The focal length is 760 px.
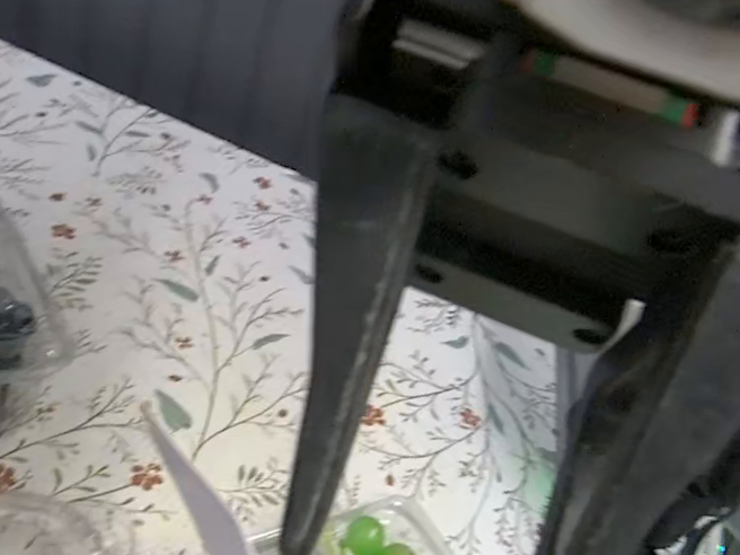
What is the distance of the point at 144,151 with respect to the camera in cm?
65.1

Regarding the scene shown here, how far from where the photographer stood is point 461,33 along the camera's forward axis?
146 mm

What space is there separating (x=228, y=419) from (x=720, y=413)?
0.36 m

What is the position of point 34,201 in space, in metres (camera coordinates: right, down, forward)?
(-0.247, -0.051, 0.544)

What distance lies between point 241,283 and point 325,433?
0.43m

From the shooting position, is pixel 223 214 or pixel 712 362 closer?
pixel 712 362

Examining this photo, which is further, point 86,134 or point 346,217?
point 86,134

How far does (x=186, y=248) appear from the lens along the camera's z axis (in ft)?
1.87

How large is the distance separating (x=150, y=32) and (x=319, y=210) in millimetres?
667

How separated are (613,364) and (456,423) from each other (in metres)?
0.39

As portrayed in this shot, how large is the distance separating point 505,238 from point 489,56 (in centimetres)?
3.7

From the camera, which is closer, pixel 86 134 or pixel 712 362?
pixel 712 362

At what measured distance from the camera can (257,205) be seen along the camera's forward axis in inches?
25.67

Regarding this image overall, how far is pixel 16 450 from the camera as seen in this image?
380 millimetres

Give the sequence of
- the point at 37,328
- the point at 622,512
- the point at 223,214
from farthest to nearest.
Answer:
1. the point at 223,214
2. the point at 37,328
3. the point at 622,512

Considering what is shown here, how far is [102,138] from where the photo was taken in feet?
2.10

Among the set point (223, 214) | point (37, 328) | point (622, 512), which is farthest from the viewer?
point (223, 214)

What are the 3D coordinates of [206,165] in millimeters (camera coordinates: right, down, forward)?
(-146, -89, 671)

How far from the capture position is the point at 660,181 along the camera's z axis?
13.6 centimetres

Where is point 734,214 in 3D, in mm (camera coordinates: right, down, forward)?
(59, -8, 135)

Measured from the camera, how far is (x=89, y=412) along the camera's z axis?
42.0 cm

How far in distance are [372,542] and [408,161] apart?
24.8 centimetres

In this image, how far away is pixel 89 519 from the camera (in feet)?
1.20
